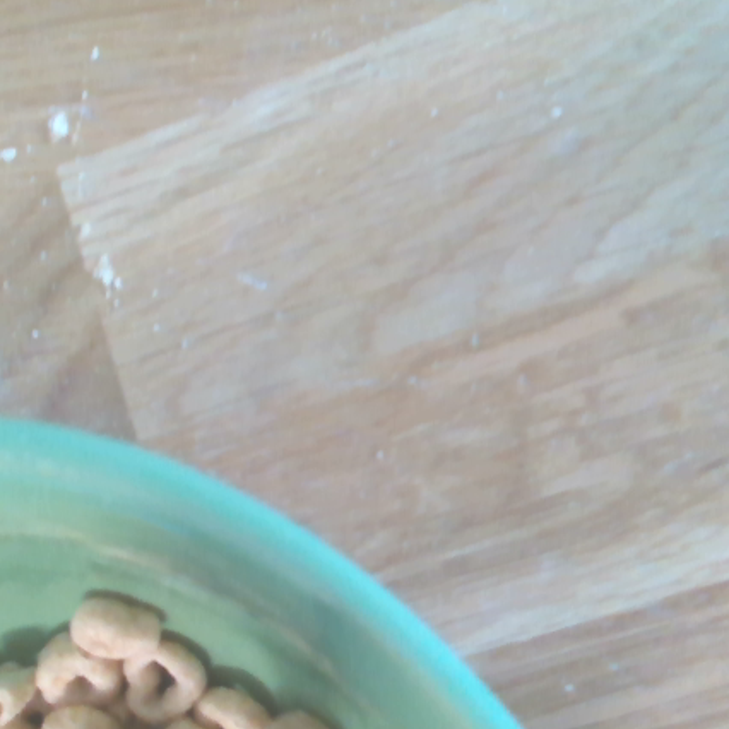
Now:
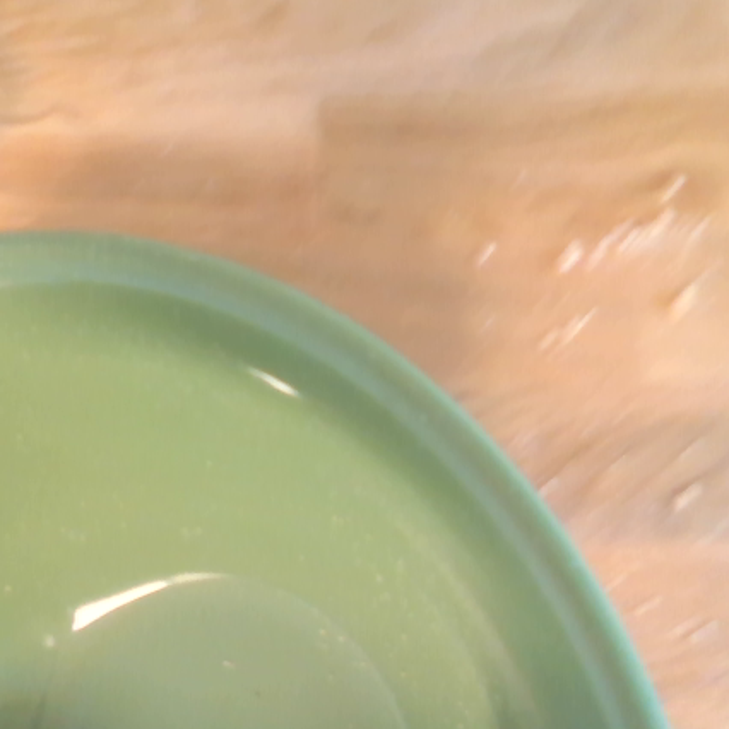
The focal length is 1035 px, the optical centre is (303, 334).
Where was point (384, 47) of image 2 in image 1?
out of view
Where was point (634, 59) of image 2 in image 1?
out of view
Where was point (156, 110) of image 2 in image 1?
out of view
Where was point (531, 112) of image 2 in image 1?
out of view
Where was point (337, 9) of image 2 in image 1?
out of view
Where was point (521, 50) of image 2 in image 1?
out of view
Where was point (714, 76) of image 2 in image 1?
out of view
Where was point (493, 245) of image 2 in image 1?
out of view
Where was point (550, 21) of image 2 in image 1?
out of view
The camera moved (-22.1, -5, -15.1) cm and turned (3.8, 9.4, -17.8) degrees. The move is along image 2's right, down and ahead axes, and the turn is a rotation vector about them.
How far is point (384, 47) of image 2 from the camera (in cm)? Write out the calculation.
Match in image 1: out of view, so can't triangulate
Depth: about 33.7 cm
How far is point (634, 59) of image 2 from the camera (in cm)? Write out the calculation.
Match in image 1: out of view, so can't triangulate
Depth: about 34.2 cm
